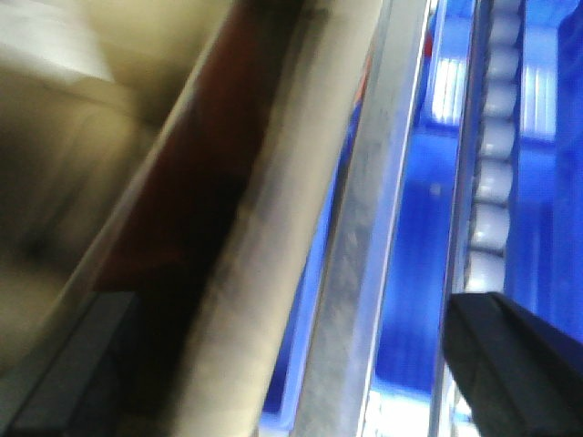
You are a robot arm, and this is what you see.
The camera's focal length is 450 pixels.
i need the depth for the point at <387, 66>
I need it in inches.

About 13.5 in.

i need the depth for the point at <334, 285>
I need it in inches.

About 11.0 in.

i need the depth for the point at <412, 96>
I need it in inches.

About 12.9 in.

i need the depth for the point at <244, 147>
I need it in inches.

About 9.1 in.

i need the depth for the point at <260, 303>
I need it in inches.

About 6.0 in.

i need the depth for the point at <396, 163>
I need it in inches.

About 12.0 in.

